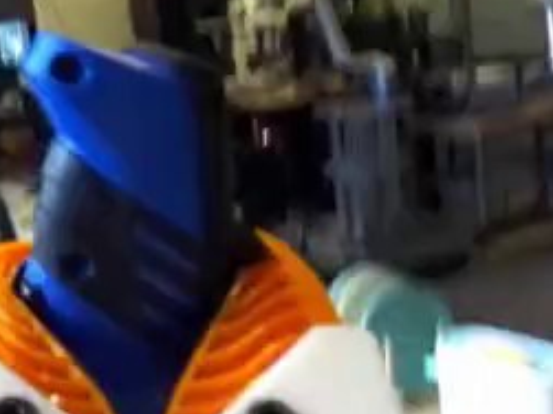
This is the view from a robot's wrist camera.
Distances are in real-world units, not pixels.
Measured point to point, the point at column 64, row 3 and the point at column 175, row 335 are 558.1 cm apart.
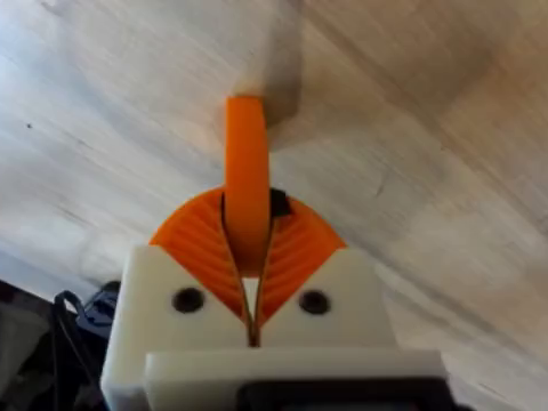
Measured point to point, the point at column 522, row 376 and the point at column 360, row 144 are 32.3 cm apart.
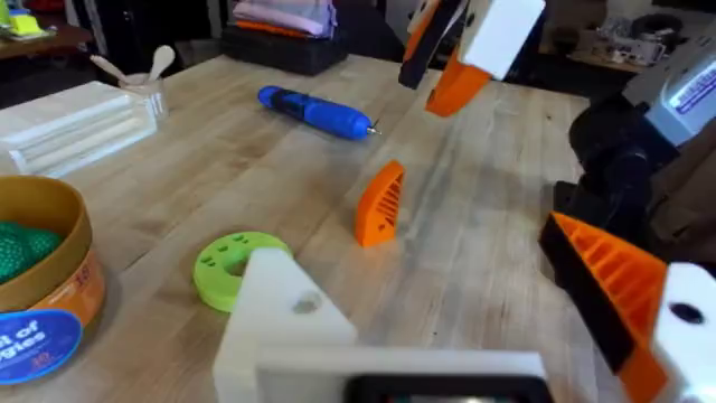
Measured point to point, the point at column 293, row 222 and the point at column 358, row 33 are 154.1 cm apart.
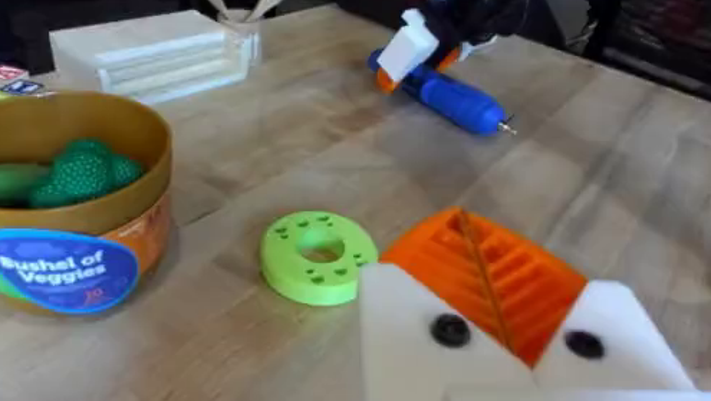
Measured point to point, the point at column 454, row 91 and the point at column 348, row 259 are 31.4 cm apart.
